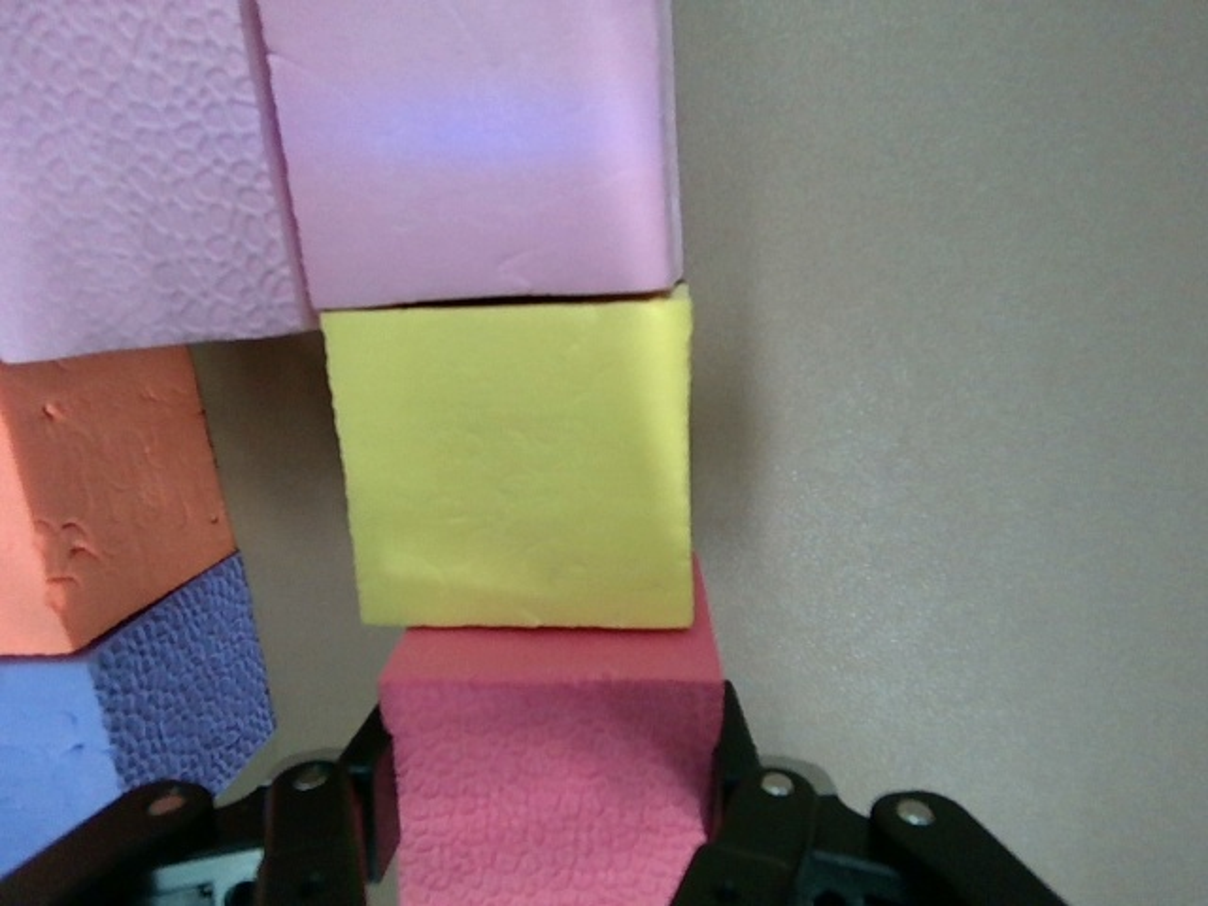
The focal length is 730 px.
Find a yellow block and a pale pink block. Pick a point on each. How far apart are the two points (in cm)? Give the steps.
Yellow block: at (514, 435), depth ~ 12.5 cm
Pale pink block: at (480, 146), depth ~ 11.1 cm
Difference across the image ~ 4.4 cm
Depth difference = 12.5 - 11.1 = 1.4 cm
Straight-line distance = sqrt(difference across the image**2 + depth difference**2) = sqrt(4.4**2 + 1.4**2) = 4.6 cm
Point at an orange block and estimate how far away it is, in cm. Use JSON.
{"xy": [110, 495], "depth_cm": 16.4}
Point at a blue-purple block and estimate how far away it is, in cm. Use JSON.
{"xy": [165, 699], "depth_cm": 17.6}
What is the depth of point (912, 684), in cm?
19.4
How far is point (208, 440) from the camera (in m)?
0.198
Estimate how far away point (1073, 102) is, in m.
0.153
